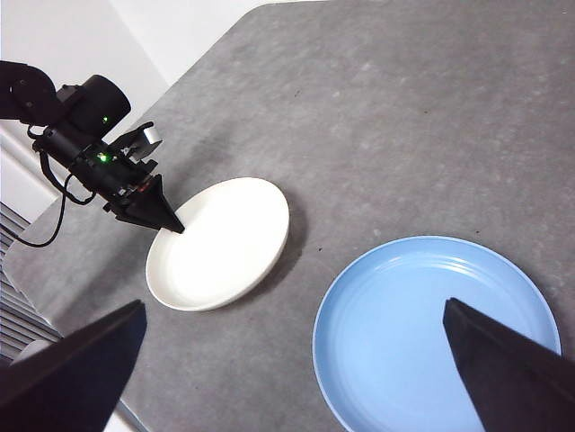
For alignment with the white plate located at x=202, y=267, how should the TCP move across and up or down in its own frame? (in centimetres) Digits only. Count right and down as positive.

-11.5, 17.2

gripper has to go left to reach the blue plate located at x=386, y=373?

No

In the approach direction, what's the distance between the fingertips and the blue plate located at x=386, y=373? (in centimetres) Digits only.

17.8

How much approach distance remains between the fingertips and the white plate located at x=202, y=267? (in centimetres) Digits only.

34.3

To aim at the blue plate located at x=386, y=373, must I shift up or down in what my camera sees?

down

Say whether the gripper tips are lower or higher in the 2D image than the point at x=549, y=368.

Higher

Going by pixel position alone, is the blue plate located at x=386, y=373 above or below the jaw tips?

Below

